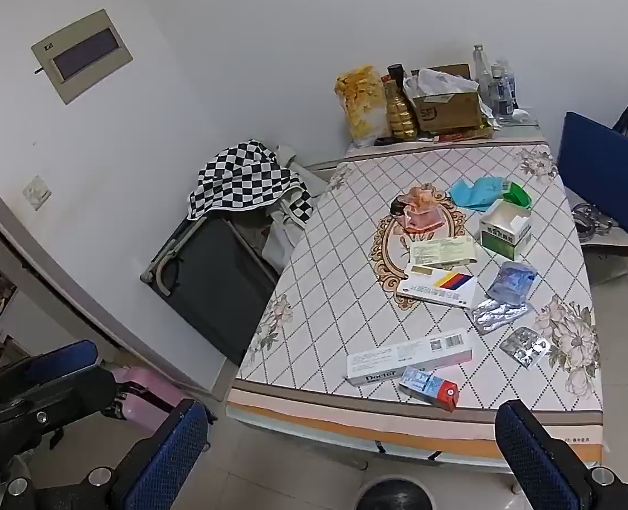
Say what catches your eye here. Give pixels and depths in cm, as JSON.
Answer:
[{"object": "long white box", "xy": [407, 358], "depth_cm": 52.1}, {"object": "patterned table", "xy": [310, 315], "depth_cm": 72.2}]

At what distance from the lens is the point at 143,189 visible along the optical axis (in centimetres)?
127.2

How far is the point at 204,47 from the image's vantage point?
1.24 metres

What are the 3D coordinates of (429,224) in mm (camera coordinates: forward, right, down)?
(752, 260, -74)

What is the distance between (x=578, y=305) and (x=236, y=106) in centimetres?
149.1

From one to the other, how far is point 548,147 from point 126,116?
1.51 m

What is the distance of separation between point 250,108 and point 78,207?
83.3 cm

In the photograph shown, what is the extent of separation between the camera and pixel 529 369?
1.452 ft

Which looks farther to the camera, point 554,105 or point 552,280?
point 554,105

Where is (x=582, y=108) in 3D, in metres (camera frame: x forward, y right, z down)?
(0.876, 0.930, -0.581)

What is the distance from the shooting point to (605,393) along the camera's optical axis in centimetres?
83.6

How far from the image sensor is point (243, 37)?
3.840ft

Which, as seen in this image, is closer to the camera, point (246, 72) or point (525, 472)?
point (525, 472)

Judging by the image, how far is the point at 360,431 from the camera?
49.7cm

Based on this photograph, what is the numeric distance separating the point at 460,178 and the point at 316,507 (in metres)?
1.21

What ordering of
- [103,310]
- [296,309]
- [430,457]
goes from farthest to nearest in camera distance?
[103,310] > [296,309] > [430,457]

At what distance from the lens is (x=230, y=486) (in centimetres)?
119.6

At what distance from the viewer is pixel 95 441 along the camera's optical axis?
1.72 metres
